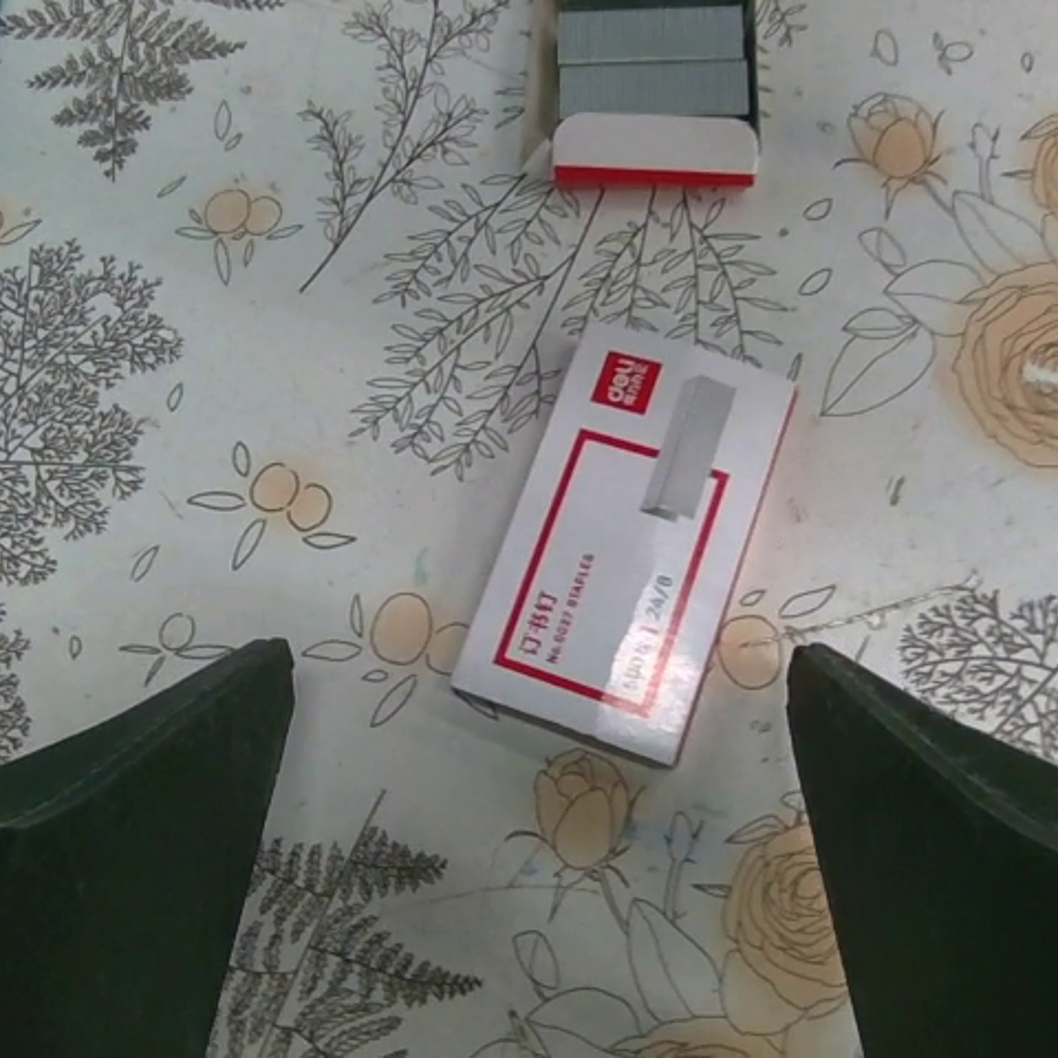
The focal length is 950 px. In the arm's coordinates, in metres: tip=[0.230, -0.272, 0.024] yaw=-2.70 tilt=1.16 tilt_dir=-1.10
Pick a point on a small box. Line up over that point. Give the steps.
Small box: pixel (594, 633)
Going straight down, the gripper lands at: (543, 662)
Error right in the picture ≈ 0.009 m
Error up in the picture ≈ 0.005 m
Picture right, in the arm's axes = (cos(yaw), sin(yaw)) = (cos(-2.70), sin(-2.70)) = (-0.904, -0.427)
Picture up, in the arm's axes = (-sin(yaw), cos(yaw)) = (0.427, -0.904)
Move = error right * picture right + error up * picture up = 0.009 * (-0.904, -0.427) + 0.005 * (0.427, -0.904) = (-0.006, -0.008) m
Goal = tip + move = (0.230, -0.272) + (-0.006, -0.008) = (0.224, -0.280) m
Distance to move = sqrt((-0.006)^2 + (-0.008)^2) = 0.010 m
Lined up before the move (within 0.02 m)? 0.010 < 0.02, so yes
